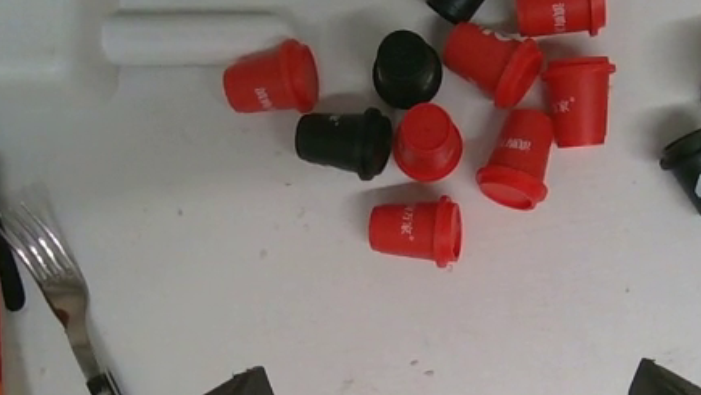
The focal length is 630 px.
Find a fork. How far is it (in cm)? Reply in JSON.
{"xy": [29, 229], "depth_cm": 34.3}
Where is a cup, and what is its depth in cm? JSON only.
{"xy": [424, 229], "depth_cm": 30.8}
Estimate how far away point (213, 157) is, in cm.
34.3
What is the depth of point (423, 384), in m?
0.340
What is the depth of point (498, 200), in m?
0.328
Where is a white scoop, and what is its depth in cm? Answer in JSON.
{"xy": [26, 23], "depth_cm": 30.4}
